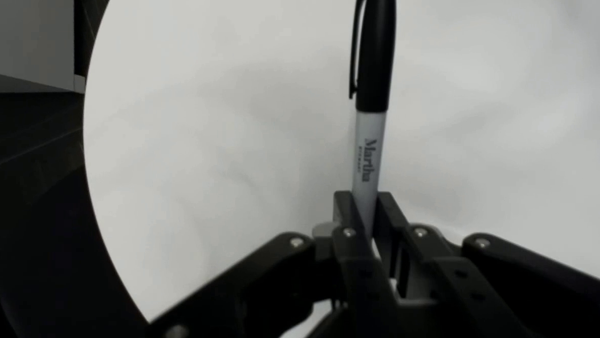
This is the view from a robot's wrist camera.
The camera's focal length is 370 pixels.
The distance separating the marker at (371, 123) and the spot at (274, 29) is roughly 25.0 cm.
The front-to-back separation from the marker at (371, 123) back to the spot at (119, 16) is 24.4 cm.
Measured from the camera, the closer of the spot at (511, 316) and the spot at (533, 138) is the spot at (511, 316).
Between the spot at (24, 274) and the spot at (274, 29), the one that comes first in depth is the spot at (274, 29).
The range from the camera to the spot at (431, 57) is 33.5 cm.
